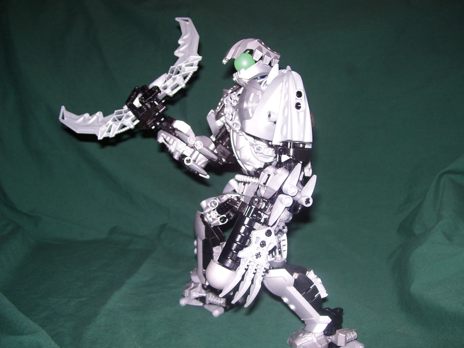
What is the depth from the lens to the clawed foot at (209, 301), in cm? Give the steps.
Edges: (183, 291), (226, 306)
Actual size across the line of sight: about 4.4 cm
Size in pixels = sqrt((226 - 183)^2 + (306 - 291)^2) = 46 px
Focal length: about 480 px
Distance = focal length * actual size / size in pixels = 480 * 4.4 / 46 = 45.9 cm
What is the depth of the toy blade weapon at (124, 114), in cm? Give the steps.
Edges: (72, 129), (197, 32)
Actual size across the line of sight: about 13.6 cm
Size in pixels = sqrt((197 - 72)^2 + (129 - 32)^2) = 158 px
Distance = focal length * actual size / size in pixels = 480 * 13.6 / 158 = 41.3 cm
